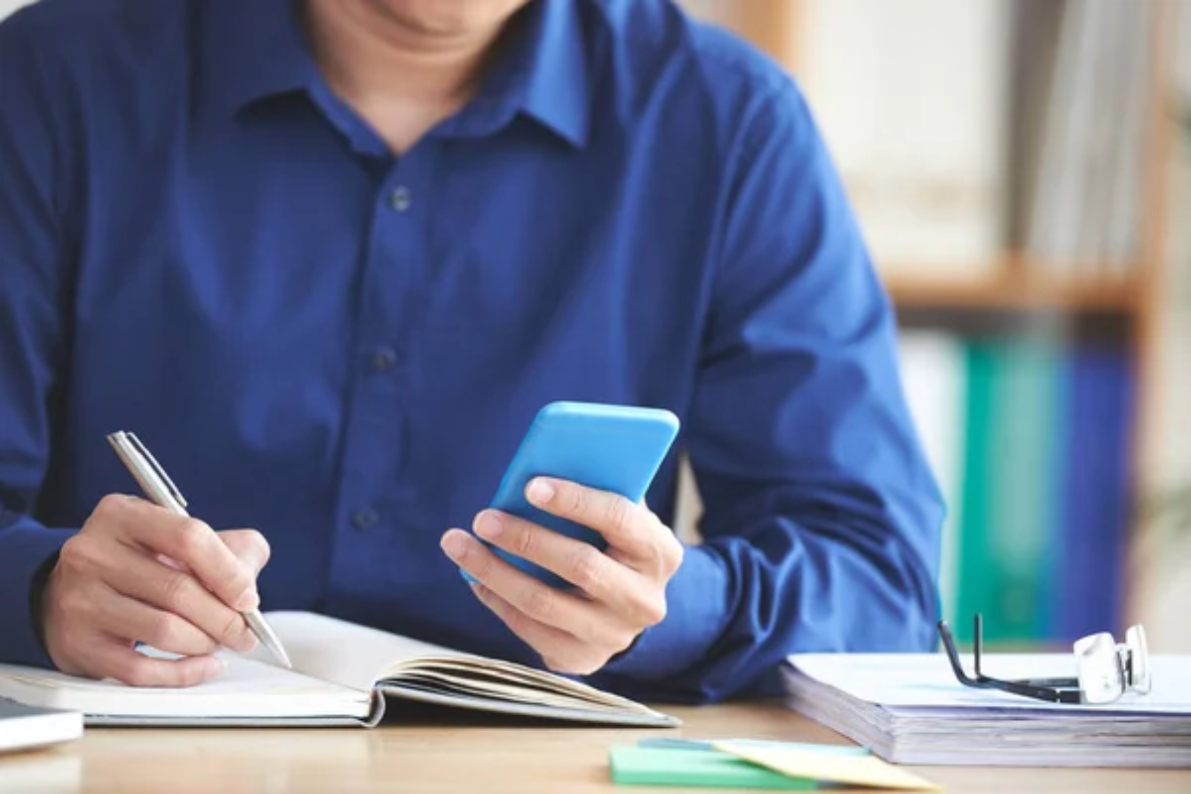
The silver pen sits 138 cm from the camera.
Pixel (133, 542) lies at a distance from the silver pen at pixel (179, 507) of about 3 cm.
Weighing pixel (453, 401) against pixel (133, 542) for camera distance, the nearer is pixel (133, 542).
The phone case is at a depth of 132 cm.
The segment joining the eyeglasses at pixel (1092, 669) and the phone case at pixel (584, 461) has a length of 25 cm.
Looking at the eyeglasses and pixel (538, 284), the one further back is pixel (538, 284).
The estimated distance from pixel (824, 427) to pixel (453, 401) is 21 cm.
